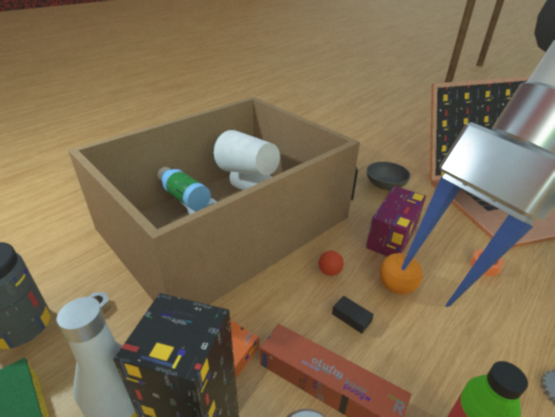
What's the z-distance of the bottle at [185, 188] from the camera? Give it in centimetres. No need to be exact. 66 centimeters.
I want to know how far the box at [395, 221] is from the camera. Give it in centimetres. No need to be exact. 64 centimeters.
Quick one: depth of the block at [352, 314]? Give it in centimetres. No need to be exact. 55 centimeters.
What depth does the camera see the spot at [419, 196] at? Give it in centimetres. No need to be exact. 70 centimeters.
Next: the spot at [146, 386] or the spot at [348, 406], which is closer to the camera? The spot at [146, 386].
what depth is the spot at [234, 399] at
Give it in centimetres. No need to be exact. 40 centimeters.
